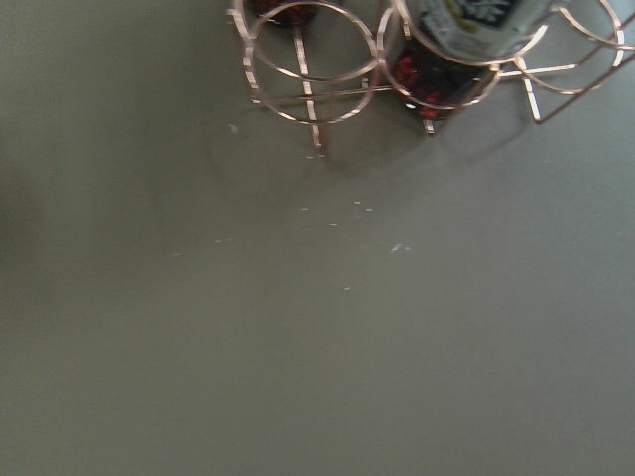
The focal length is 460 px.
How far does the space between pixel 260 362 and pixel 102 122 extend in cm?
21.8

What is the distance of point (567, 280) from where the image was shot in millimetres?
362

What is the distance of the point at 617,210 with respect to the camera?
37.3 cm

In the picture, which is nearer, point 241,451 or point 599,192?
point 241,451

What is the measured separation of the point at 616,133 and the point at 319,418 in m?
0.333

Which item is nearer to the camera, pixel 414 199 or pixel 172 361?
pixel 172 361

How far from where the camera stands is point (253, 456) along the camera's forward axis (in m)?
0.326

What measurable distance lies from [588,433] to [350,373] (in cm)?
18.8

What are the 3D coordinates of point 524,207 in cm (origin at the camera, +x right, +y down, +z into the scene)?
(16.5, -2.6, 36.8)

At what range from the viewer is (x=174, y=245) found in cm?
34.4

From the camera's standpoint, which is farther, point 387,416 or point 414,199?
point 414,199

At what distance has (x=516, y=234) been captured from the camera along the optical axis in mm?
365

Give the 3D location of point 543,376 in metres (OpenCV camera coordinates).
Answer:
(0.172, 0.103, 0.351)

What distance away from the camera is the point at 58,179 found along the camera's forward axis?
34.4 centimetres

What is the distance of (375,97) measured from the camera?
1.220 ft

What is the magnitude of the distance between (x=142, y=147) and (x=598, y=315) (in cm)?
37.7

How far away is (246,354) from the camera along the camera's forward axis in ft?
1.102

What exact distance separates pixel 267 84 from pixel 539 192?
0.767ft

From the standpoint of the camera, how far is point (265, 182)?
356mm

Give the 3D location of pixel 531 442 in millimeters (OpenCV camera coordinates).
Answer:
(159, 151, 344)

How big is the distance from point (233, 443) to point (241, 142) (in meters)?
0.222
